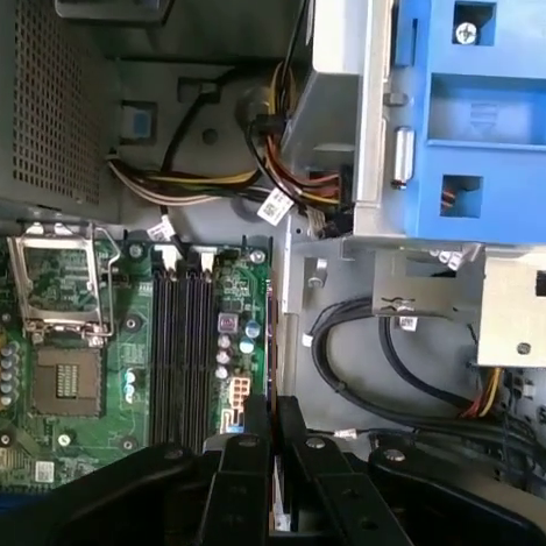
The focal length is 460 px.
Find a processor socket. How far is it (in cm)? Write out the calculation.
Position in the image: (64, 374)
Opposite edges: (34, 380), (100, 383)
Size in pixels = √((100 − 34)² + (383 − 380)²) = 66 px
Actual size ≈ 4.0 cm
Distance = focal length × actual size ÷ size in pixels = 460 × 4.0 ÷ 66 = 27.9 cm
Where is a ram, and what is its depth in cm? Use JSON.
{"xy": [270, 338], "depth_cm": 28.1}
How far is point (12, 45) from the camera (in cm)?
14.2
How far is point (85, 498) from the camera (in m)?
0.090
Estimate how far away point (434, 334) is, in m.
0.293
